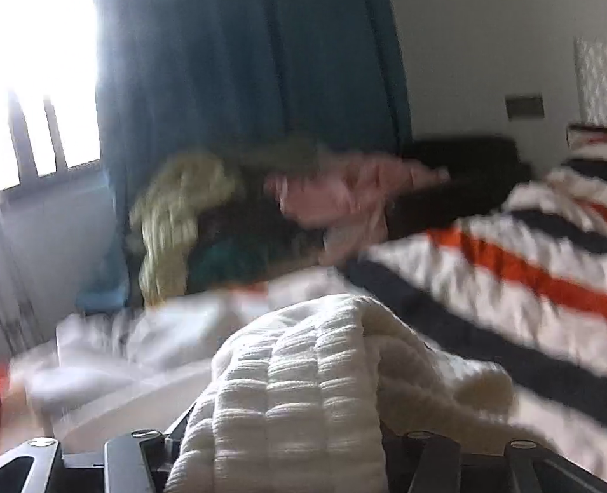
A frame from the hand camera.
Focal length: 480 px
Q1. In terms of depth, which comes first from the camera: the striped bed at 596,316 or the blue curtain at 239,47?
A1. That's the striped bed.

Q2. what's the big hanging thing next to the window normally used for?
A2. blocking light and giving privacy

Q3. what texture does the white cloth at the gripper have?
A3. ribbed, quilted-looking grid

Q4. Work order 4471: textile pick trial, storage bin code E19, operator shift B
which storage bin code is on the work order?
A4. E19

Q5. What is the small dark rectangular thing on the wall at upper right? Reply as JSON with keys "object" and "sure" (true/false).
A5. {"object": "wall plate, possibly a switch or socket", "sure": false}

